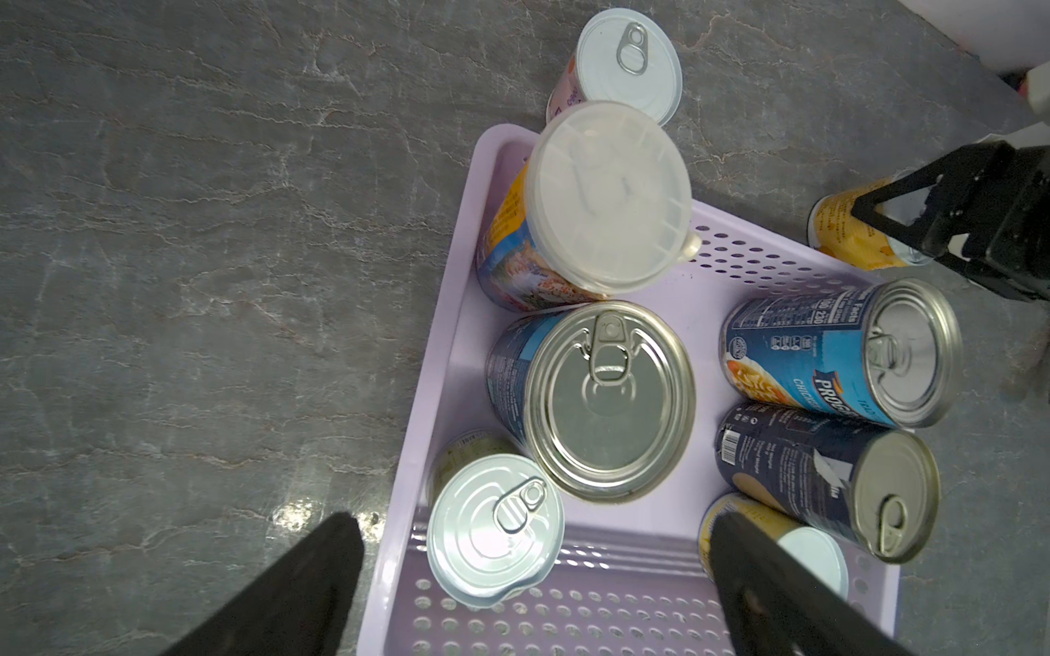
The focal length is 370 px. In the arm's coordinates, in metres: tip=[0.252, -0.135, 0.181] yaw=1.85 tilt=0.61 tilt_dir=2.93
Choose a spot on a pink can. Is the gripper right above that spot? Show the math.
Pink can: pixel (625, 66)
Spot straight below the gripper: (454, 416)
Gap right in the picture ≈ 0.099 m
Gap up in the picture ≈ 0.210 m
Picture right, in the arm's axes = (cos(yaw), sin(yaw)) = (cos(1.85), sin(1.85)) = (-0.276, 0.961)
Picture up, in the arm's axes = (-sin(yaw), cos(yaw)) = (-0.961, -0.276)
Move = gap right * picture right + gap up * picture up = 0.099 * (-0.276, 0.961) + 0.210 * (-0.961, -0.276) = (-0.229, 0.037) m
Goal = tip + move = (0.252, -0.135) + (-0.229, 0.037) = (0.023, -0.098) m
Distance to move = sqrt((-0.229)^2 + 0.037^2) = 0.232 m
Lined up (within 0.02 m)? 0.232 >= 0.02, so no
